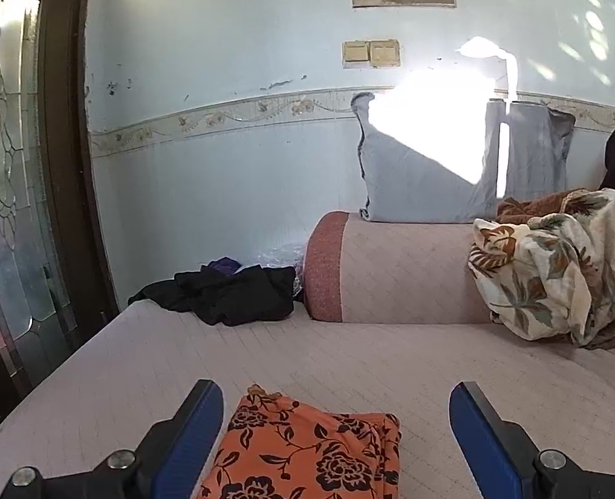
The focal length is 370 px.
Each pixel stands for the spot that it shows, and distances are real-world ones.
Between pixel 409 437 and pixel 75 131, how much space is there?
1.369 metres

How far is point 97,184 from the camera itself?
1.220 meters

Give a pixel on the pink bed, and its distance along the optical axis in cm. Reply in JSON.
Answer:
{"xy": [447, 371], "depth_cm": 63.7}

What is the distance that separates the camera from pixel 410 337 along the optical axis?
78.1 cm

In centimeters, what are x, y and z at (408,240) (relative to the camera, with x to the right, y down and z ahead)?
(25.1, -2.4, 90.0)

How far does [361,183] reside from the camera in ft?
3.648

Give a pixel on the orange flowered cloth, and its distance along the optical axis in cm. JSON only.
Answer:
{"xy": [302, 486], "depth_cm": 35.5}

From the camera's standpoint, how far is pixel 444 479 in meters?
0.390

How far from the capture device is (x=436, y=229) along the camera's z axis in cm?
92.0

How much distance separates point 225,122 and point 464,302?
904mm

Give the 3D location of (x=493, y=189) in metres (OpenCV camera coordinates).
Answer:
(0.502, -0.171, 0.910)

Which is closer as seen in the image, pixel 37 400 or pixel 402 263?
pixel 37 400

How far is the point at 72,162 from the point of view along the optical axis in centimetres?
110.1

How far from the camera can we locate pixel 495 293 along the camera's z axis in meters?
0.740

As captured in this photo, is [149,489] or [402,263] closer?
[149,489]

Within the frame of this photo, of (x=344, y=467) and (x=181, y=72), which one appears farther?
(x=181, y=72)

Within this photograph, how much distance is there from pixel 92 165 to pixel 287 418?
118.1 centimetres

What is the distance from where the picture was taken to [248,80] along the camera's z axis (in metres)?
1.097

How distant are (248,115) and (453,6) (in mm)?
741
